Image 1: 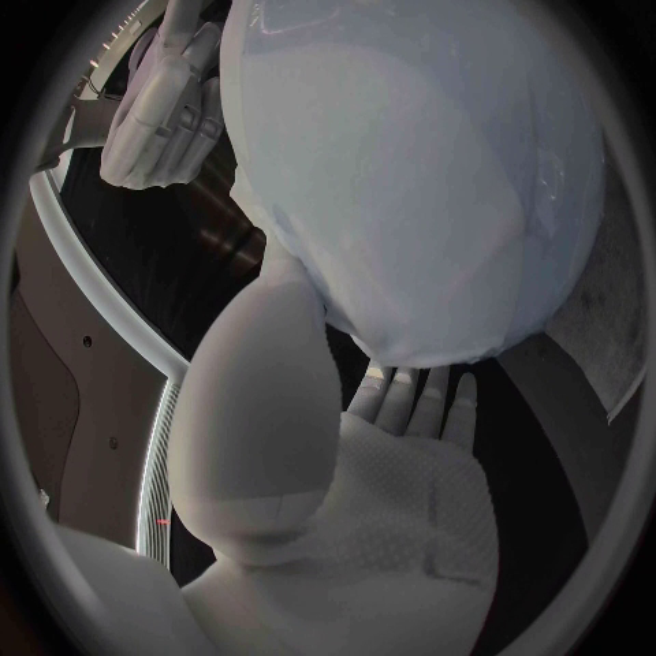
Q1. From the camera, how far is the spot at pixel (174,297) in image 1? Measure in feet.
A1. Approximately 4.0 ft

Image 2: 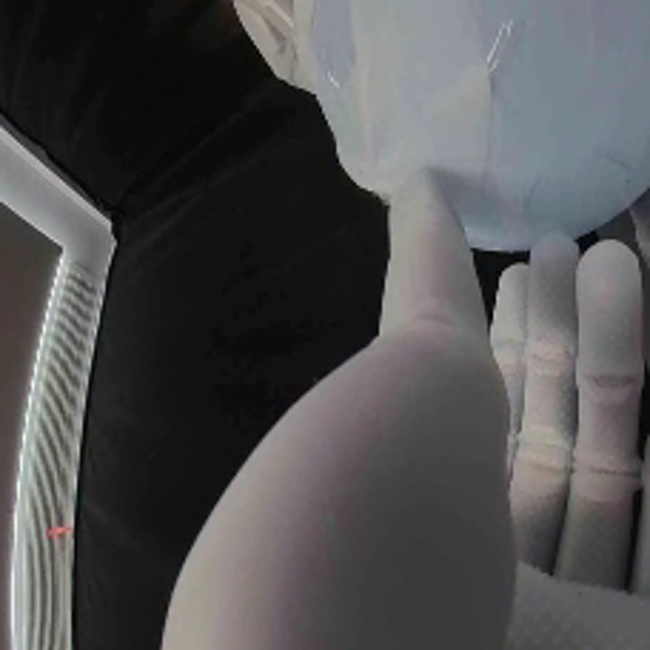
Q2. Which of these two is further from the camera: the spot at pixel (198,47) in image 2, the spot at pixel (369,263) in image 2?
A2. The spot at pixel (198,47) in image 2

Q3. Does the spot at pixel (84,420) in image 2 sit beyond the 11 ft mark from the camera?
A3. No

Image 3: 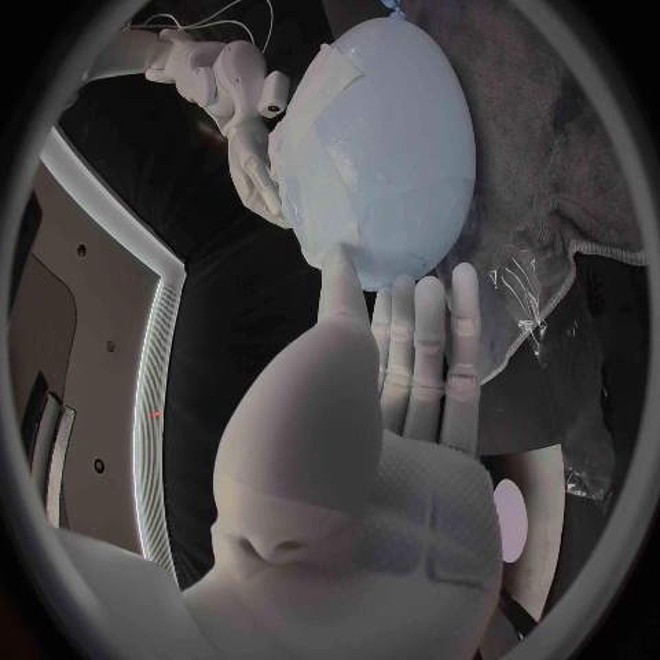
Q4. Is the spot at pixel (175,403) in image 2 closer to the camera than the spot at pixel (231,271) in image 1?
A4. Yes

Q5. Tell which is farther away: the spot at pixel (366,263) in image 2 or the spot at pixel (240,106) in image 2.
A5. The spot at pixel (240,106) in image 2

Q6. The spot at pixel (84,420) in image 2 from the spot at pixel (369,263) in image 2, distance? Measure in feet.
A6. Approximately 4.4 ft

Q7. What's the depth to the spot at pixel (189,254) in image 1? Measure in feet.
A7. Approximately 3.8 ft

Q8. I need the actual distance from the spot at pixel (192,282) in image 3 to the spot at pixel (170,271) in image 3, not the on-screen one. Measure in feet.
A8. Approximately 1.0 ft

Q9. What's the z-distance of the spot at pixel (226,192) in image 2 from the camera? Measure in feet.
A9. Approximately 4.4 ft

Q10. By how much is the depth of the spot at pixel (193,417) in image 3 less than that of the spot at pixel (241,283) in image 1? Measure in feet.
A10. 1.4 ft

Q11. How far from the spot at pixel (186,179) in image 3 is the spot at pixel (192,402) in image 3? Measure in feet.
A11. Approximately 4.4 ft

